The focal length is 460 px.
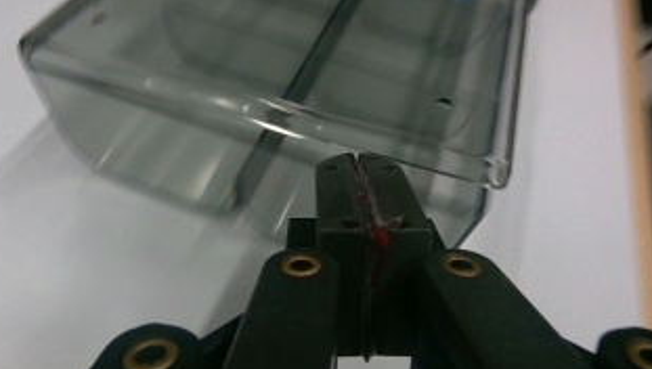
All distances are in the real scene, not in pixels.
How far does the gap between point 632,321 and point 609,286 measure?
0.012m

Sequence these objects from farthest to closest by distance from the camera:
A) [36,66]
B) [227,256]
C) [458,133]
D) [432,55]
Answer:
[432,55], [458,133], [227,256], [36,66]

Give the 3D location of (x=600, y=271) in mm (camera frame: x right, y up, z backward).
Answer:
(91, -29, -154)

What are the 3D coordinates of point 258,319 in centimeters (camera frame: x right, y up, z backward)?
(-0.9, -1.8, -6.0)

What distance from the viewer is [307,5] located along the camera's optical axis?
217 millimetres

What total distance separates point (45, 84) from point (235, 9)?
110mm

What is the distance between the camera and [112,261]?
13.4 centimetres

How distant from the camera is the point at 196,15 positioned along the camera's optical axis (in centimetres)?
19.1

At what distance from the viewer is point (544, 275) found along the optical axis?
0.493ft

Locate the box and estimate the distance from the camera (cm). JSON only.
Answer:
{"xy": [288, 53], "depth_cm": 19.5}

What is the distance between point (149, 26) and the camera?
161 millimetres

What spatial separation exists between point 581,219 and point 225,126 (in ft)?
0.432

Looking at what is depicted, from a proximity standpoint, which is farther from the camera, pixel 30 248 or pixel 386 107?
pixel 386 107

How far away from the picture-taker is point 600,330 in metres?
0.142

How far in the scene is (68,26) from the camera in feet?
0.406

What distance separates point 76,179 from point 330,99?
9.5 cm

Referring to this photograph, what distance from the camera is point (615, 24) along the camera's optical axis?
0.246 m

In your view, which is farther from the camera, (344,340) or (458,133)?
(458,133)
